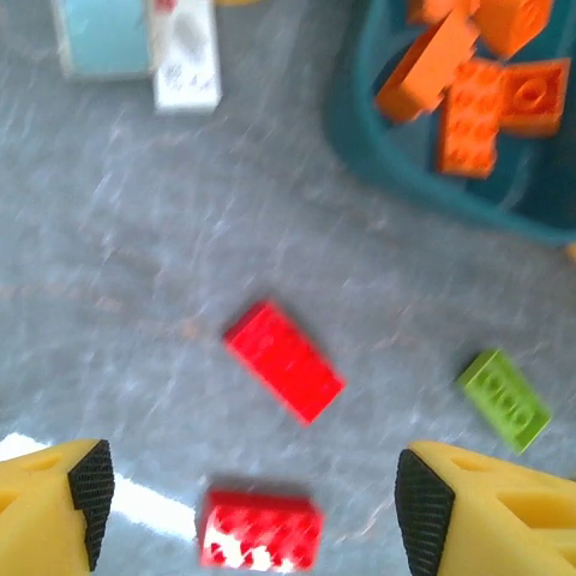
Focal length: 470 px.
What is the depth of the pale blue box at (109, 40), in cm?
19.1
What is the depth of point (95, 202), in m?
0.23
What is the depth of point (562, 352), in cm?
31.2
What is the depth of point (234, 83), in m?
0.25
